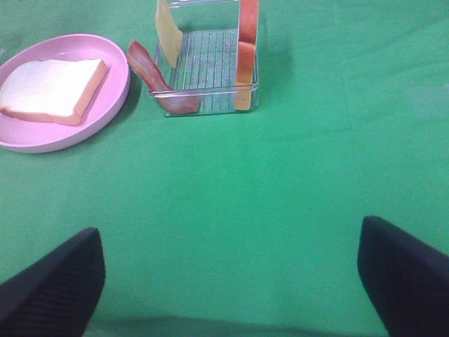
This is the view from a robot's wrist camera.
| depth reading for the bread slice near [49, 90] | 45cm |
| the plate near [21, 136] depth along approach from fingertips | 33cm |
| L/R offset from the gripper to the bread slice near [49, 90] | 21cm left |
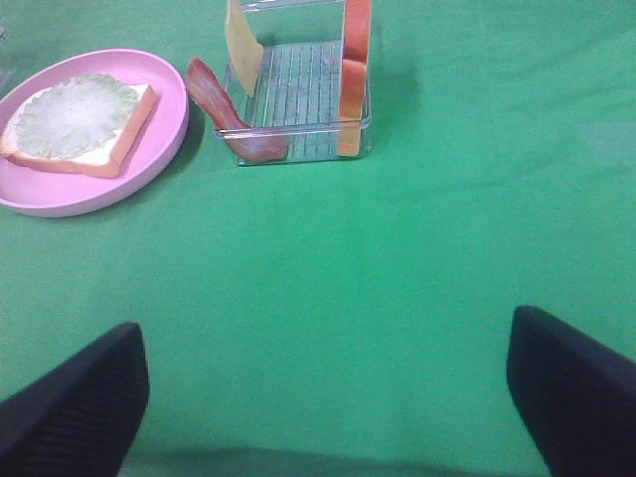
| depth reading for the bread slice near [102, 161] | 44cm |
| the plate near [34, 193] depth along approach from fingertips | 33cm |
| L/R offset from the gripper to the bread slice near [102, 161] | 18cm left |
